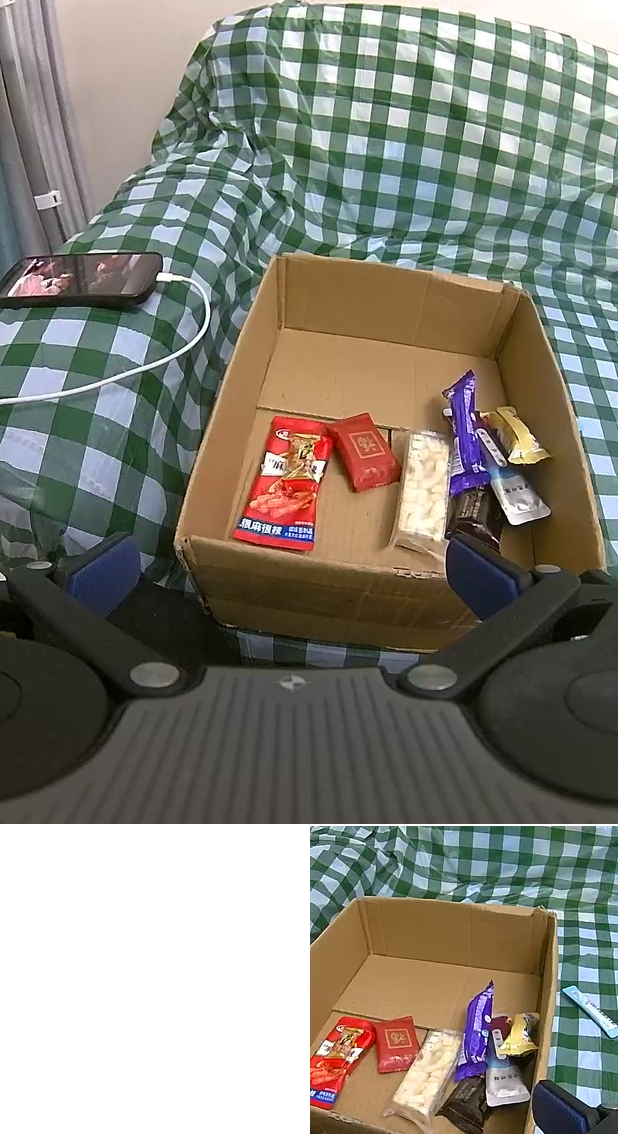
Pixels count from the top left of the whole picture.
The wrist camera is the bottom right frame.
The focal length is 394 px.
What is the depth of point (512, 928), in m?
0.502
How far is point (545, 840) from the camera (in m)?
0.699
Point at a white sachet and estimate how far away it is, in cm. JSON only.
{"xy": [504, 1082], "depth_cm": 36.2}
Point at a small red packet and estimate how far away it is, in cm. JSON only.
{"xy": [396, 1045], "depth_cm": 44.6}
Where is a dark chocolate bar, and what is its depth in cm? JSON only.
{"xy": [467, 1105], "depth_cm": 36.6}
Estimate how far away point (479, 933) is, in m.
0.528
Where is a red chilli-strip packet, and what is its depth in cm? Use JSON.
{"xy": [334, 1058], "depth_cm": 42.6}
